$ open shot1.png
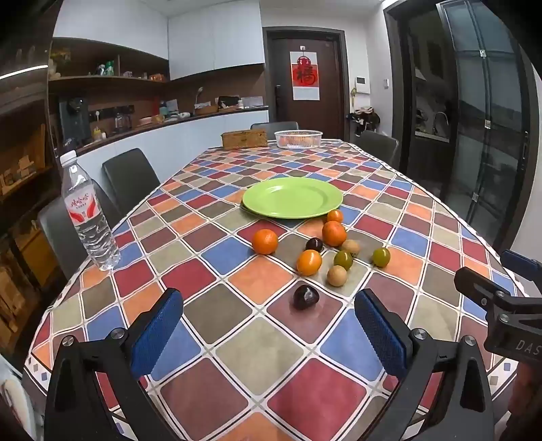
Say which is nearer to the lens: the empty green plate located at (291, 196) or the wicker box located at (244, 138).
Pretty sure it's the empty green plate.
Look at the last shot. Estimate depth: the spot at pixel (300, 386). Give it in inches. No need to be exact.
Somewhere near 6 inches.
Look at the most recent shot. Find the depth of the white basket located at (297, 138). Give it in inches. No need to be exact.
Close to 38 inches.
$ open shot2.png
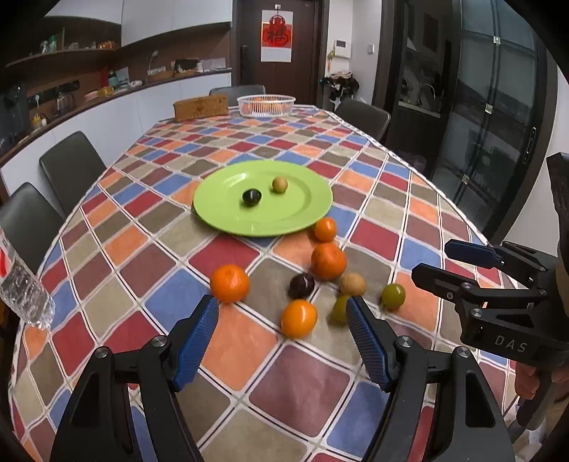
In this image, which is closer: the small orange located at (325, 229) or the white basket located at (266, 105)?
The nearer one is the small orange.
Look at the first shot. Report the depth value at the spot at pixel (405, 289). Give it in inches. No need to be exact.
9 inches or so.
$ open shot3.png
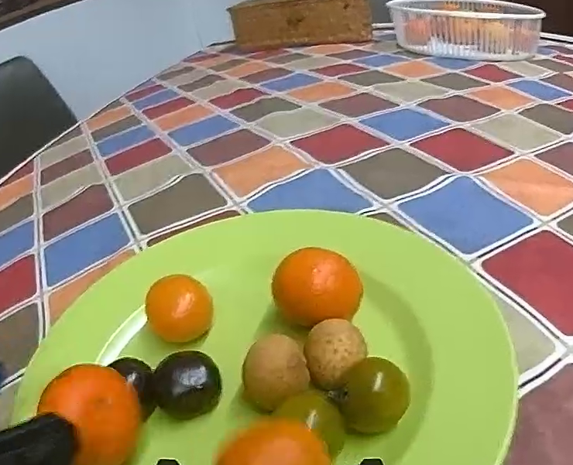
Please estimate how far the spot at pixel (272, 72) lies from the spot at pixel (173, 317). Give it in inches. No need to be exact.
Estimated: 22 inches.
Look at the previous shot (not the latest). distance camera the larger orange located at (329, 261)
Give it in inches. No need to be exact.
It's roughly 9 inches from the lens.
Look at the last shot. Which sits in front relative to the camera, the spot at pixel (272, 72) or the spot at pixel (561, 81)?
Going with the spot at pixel (561, 81).
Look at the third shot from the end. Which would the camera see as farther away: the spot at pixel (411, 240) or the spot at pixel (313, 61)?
The spot at pixel (313, 61) is the more distant one.
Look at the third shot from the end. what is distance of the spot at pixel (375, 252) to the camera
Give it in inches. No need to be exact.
About 11 inches from the camera.
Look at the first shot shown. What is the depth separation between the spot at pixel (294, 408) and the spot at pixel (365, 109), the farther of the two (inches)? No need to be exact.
It's 69 inches farther away.
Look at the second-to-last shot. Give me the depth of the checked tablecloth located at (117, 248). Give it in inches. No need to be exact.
The camera is 10 inches from the checked tablecloth located at (117, 248).
